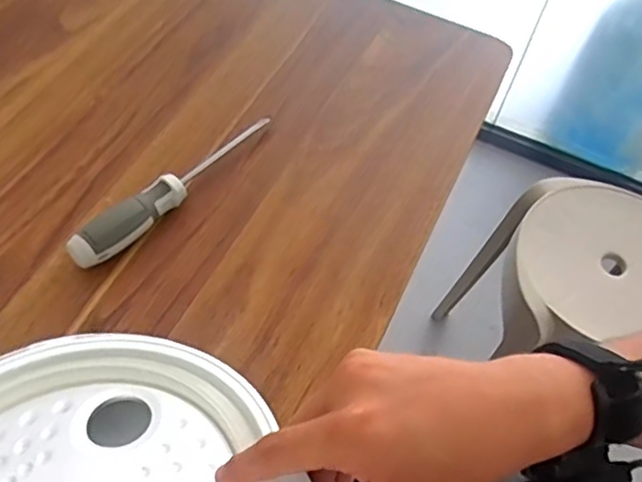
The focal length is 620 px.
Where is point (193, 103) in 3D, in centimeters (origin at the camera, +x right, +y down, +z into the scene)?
(-10.7, -11.6, 52.0)

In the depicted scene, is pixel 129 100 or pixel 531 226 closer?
pixel 129 100

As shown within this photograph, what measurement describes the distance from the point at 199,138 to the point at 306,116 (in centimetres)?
9.0

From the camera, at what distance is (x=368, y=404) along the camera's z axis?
0.257 meters

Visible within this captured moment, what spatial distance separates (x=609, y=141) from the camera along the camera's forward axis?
1.386 meters

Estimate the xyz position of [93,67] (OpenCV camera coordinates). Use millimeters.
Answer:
(-196, -149, 533)

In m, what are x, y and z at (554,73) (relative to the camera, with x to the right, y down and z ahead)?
(0.618, -0.442, 1.645)

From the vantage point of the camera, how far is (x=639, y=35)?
1180 mm

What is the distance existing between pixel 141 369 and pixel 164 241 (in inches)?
4.27

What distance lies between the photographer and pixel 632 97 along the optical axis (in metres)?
1.291

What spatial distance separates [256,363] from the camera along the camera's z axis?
0.393 meters

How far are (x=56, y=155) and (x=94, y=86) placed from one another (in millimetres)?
82

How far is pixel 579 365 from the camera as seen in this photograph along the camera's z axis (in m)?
0.302

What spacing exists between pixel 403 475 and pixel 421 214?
9.44 inches

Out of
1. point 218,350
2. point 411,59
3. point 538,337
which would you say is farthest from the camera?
point 538,337

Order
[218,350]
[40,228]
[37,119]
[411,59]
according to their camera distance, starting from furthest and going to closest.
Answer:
[411,59]
[37,119]
[40,228]
[218,350]

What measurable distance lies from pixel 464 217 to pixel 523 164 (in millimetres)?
236

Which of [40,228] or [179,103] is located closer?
[40,228]

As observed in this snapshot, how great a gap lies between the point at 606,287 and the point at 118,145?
0.610 meters

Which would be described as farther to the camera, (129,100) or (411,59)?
(411,59)

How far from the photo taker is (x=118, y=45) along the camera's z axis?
0.554m

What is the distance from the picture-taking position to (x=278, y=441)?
270 millimetres

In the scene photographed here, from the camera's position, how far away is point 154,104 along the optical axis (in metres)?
0.515
